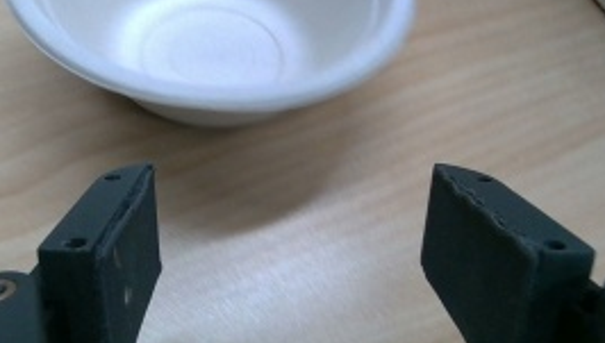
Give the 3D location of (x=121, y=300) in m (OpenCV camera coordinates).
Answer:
(-0.031, 0.022, 0.080)

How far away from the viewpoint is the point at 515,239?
0.080 m

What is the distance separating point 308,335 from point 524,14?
19.7 cm

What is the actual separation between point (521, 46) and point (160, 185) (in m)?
0.178

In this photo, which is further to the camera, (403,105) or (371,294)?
(403,105)

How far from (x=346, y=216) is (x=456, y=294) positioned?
0.248 feet

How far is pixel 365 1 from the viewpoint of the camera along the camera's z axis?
18.3 cm

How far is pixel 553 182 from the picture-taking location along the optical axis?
197 millimetres

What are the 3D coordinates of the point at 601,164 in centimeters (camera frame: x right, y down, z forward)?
(11.8, -0.2, 20.6)

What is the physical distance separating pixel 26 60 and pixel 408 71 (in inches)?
6.07

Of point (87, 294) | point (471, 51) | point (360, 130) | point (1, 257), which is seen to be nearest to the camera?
point (87, 294)

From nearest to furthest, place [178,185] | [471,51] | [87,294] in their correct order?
[87,294] → [178,185] → [471,51]

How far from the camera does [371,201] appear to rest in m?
0.177

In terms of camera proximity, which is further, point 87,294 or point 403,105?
point 403,105

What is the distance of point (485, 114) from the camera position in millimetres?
211

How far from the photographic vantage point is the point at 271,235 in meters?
0.162

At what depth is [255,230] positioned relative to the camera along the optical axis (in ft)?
0.531

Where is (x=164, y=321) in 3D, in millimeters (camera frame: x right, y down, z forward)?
(-41, 44, 140)

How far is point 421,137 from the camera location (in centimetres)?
19.8

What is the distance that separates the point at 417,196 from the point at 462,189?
0.085 meters

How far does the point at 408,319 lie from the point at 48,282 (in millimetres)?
113

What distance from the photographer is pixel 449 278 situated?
3.94 inches

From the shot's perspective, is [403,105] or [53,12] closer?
[53,12]
